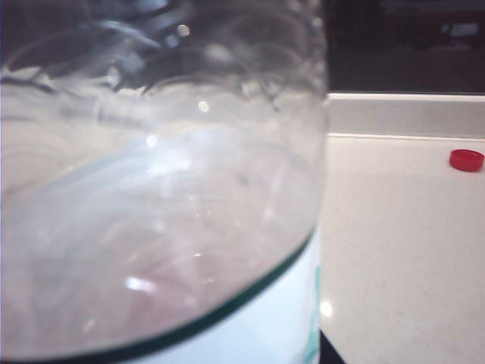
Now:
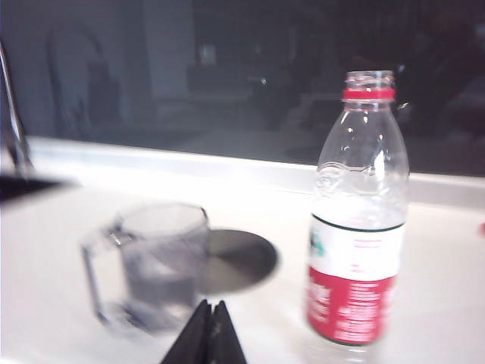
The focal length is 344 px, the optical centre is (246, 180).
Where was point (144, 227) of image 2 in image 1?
out of view
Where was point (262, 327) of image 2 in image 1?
out of view
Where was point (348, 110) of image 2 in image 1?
out of view
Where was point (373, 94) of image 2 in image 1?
out of view
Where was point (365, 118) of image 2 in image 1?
out of view
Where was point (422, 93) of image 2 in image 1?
out of view
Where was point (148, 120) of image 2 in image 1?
out of view
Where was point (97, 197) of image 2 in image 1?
out of view
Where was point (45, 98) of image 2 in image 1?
out of view
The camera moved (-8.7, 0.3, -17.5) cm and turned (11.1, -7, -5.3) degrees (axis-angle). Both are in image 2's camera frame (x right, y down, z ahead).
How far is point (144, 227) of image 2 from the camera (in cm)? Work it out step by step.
Same point in image 1: out of view, so can't triangulate
Estimated depth ≈ 31.8 cm
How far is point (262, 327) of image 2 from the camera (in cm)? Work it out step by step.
Same point in image 1: out of view, so can't triangulate
Estimated depth ≈ 32.0 cm
